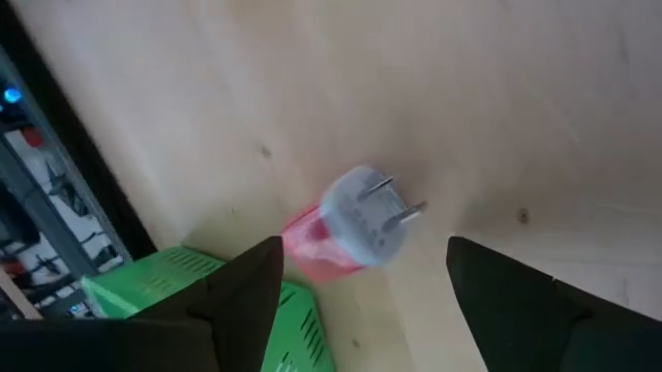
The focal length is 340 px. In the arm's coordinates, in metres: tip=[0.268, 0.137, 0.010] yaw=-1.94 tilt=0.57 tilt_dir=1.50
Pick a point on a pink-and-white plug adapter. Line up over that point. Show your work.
Pink-and-white plug adapter: at (357, 222)
Where the gripper would land: (364, 248)
Gap right in the picture ≈ -0.002 m
Gap up in the picture ≈ 0.011 m
Picture right, in the arm's axes = (cos(yaw), sin(yaw)) = (cos(-1.94), sin(-1.94)) = (-0.361, -0.933)
Picture up, in the arm's axes = (-sin(yaw), cos(yaw)) = (0.933, -0.361)
Move = gap right × picture right + gap up × picture up = -0.002 × (-0.361, -0.933) + 0.011 × (0.933, -0.361) = (0.011, -0.002) m
New position = tip + move = (0.268, 0.137) + (0.011, -0.002) = (0.279, 0.135) m
Distance to move = √(0.011² + (-0.002)²) = 0.011 m
Already lined up (within 0.02 m)? 0.011 < 0.02, so yes
